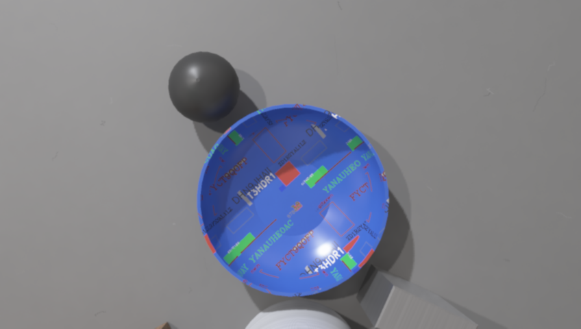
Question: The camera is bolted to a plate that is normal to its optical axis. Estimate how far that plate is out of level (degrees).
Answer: 2°

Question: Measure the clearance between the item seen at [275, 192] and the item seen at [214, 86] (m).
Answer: 0.009 m

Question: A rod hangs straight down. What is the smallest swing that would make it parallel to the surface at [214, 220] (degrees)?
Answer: 35°

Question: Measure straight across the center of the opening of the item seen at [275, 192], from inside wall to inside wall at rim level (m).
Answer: 0.100 m

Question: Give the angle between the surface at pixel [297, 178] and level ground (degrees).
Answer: 0°

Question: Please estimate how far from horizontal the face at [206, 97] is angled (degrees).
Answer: 30°

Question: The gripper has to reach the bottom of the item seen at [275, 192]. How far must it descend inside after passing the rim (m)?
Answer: 0.028 m

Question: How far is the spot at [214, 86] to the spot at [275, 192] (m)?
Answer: 0.074 m

